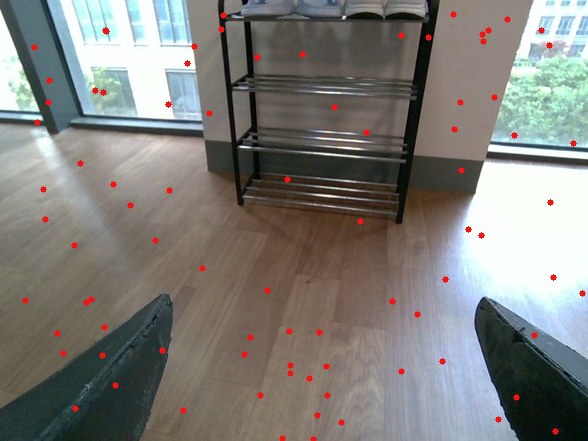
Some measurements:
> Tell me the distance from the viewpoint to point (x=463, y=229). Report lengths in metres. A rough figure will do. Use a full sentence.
Point (x=463, y=229) appears at a camera distance of 1.05 m.
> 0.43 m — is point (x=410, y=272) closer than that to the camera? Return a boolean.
False
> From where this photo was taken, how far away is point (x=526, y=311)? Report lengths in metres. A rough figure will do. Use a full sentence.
The depth at point (x=526, y=311) is 0.77 m.
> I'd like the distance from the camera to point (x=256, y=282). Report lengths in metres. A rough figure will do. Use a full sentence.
Point (x=256, y=282) appears at a camera distance of 0.86 m.
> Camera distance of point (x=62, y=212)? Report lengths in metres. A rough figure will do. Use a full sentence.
Point (x=62, y=212) sits 1.11 m from the camera.
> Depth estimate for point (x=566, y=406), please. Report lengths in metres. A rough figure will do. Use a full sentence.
Point (x=566, y=406) has a depth from the camera of 0.07 m.
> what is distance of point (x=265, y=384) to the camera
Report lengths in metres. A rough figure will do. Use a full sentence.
The distance between the lens and point (x=265, y=384) is 0.64 m.
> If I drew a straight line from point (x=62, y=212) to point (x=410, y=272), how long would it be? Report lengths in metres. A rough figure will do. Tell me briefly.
Straight-line distance, point (x=62, y=212) to point (x=410, y=272): 1.03 m.
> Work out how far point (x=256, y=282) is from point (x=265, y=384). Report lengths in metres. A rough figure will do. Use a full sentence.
The distance of point (x=256, y=282) from point (x=265, y=384) is about 0.26 m.
